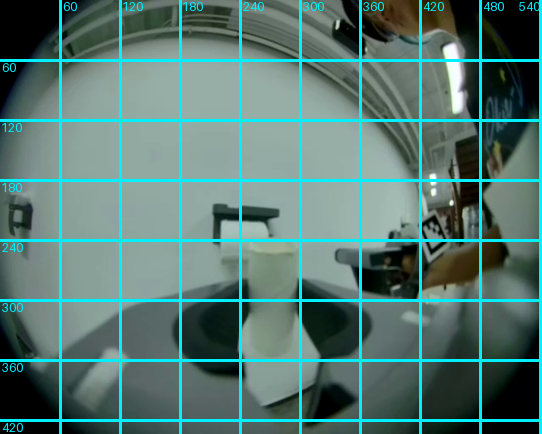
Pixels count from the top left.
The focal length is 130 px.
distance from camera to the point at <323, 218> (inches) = 20.7
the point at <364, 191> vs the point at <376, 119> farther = point at <376, 119>
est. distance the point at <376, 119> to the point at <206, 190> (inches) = 100.2
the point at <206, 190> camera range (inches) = 13.8
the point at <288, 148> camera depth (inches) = 19.7
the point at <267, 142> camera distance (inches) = 18.1
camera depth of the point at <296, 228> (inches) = 18.1
